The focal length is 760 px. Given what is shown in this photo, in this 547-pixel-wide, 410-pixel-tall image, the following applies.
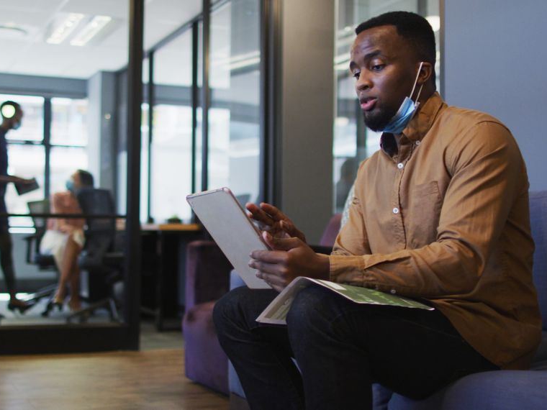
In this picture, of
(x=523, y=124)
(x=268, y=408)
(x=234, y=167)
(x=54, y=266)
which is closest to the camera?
(x=268, y=408)

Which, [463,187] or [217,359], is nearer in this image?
[463,187]

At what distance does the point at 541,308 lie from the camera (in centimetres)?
215

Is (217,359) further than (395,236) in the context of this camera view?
Yes

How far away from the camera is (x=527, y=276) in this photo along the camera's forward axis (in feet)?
5.45

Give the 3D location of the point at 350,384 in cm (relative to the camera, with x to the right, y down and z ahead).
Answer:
(15, 34, 145)

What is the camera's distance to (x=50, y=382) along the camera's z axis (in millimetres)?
3464

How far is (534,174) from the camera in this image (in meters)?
2.72

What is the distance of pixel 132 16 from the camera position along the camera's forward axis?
4587mm

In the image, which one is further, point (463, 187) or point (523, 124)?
point (523, 124)

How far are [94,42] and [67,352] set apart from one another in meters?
1.88

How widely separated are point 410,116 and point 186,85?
5394 mm

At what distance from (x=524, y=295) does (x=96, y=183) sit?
11.1 ft

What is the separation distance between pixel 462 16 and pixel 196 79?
3812 mm

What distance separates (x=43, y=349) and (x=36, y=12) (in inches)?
78.3

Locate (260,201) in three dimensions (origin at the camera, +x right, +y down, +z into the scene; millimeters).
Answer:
(-80, -25, 4801)

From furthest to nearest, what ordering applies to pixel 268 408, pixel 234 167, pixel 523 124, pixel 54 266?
pixel 234 167 → pixel 54 266 → pixel 523 124 → pixel 268 408

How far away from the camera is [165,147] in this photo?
23.1 ft

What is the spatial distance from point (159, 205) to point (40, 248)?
270 cm

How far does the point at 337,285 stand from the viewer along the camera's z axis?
1.46m

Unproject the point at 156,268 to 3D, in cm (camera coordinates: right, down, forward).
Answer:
(-95, 52, 612)

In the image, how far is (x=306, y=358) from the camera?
1.48 m

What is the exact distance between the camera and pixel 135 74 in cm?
455
